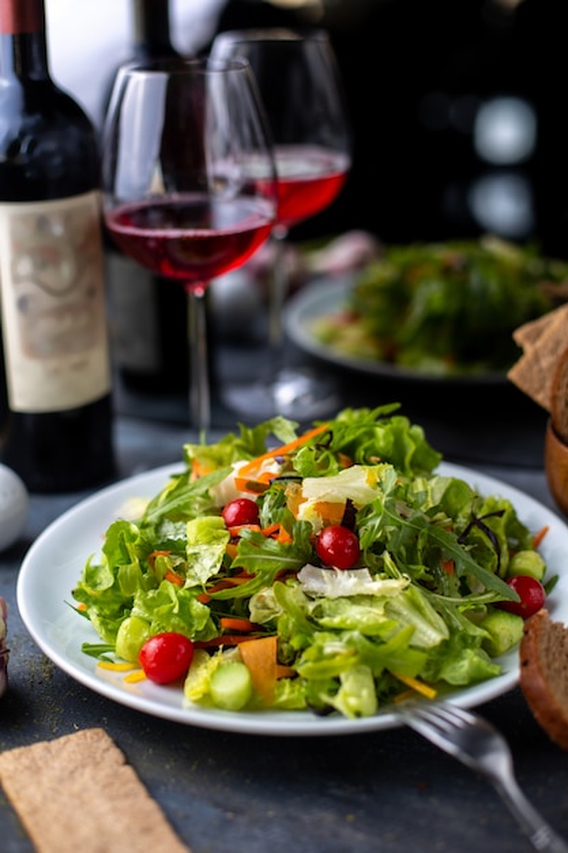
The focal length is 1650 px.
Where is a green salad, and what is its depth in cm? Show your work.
Position in the image: (309, 571)
Edges: (72, 592), (538, 559)
Apparent size = √((538 − 72)² + (592 − 559)²) = 467 px
Actual size ≈ 21.1 cm
Distance = focal length × actual size ÷ apparent size = 1650 × 21.1 ÷ 467 = 74.6 cm
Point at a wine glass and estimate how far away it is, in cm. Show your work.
Position in the image: (298, 187)
Edges: (290, 416), (296, 32)
Apparent size = √((296 − 290)² + (416 − 32)²) = 384 px
Actual size ≈ 23.7 cm
Distance = focal length × actual size ÷ apparent size = 1650 × 23.7 ÷ 384 = 101.8 cm
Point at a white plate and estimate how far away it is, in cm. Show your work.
Position in the image: (334, 303)
Edges: (288, 305), (503, 382)
Apparent size = √((503 − 288)² + (382 − 305)²) = 228 px
Actual size ≈ 15.8 cm
Distance = focal length × actual size ÷ apparent size = 1650 × 15.8 ÷ 228 = 114.3 cm
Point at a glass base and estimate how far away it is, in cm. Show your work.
Position in the image: (285, 397)
Edges: (224, 401), (338, 394)
Apparent size = √((338 − 224)² + (401 − 394)²) = 114 px
Actual size ≈ 7.4 cm
Distance = focal length × actual size ÷ apparent size = 1650 × 7.4 ÷ 114 = 107.1 cm
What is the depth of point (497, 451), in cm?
98.1
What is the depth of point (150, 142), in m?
0.889
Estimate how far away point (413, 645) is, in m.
0.717
